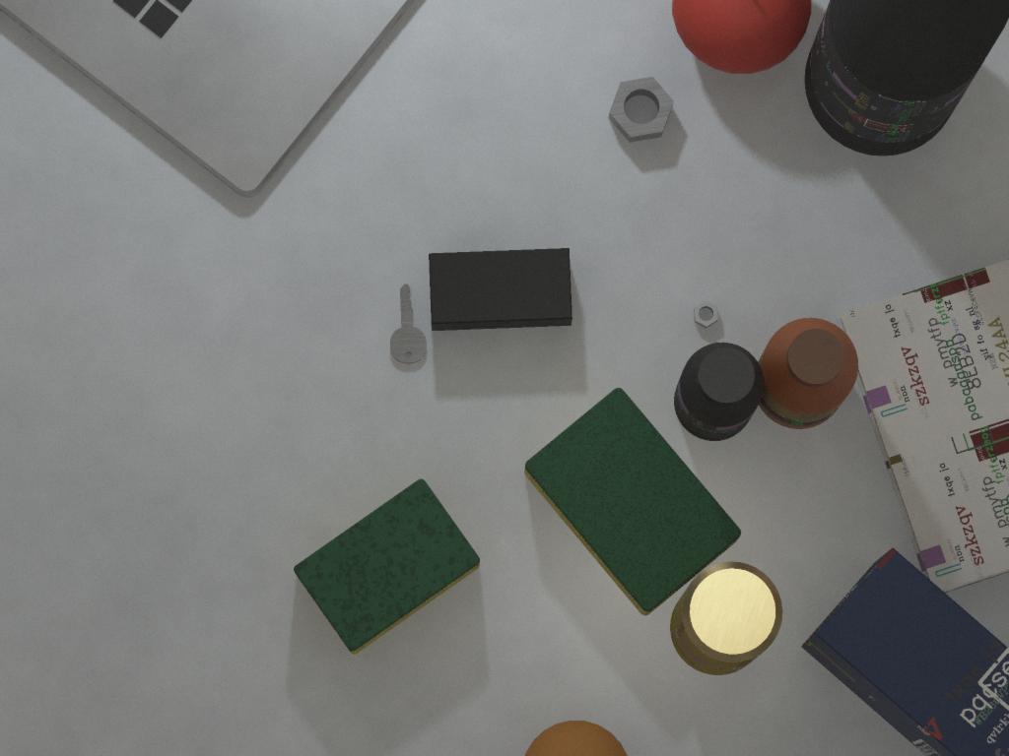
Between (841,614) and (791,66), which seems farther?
(791,66)

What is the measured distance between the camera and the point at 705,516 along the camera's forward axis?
2.120 meters

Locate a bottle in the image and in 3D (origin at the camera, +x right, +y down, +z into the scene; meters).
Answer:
(718, 391), at (0.114, 0.007, 2.051)

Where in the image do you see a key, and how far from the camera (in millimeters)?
(407,334), 2165 millimeters

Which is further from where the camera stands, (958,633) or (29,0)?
(29,0)

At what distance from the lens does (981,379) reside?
7.037ft

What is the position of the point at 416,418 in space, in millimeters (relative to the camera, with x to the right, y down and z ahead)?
(-50, 23, 2162)

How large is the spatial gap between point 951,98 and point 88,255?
0.495 meters

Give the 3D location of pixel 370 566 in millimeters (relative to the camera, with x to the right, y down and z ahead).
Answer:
(-73, 104, 2116)

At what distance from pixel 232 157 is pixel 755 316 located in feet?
1.012

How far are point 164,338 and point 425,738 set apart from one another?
0.883 feet

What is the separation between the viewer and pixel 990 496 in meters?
2.136

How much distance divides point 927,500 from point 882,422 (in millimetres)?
50

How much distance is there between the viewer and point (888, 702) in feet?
6.757

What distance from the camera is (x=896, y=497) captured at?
7.080 feet

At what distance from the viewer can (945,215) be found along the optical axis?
2179mm

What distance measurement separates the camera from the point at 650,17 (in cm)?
219.3

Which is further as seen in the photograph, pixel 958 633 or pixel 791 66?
pixel 791 66

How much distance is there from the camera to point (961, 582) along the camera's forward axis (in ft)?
6.988
